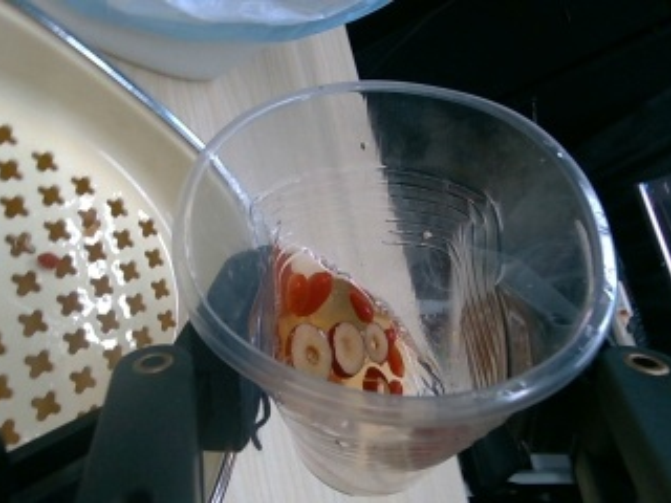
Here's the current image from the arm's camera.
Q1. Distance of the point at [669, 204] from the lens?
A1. 64.6 in

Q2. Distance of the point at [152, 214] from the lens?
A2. 6.4 in

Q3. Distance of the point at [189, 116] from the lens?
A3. 13.3 in

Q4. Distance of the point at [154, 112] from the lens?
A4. 5.7 in

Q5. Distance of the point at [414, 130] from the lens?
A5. 5.0 in

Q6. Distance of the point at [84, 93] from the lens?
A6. 5.3 in

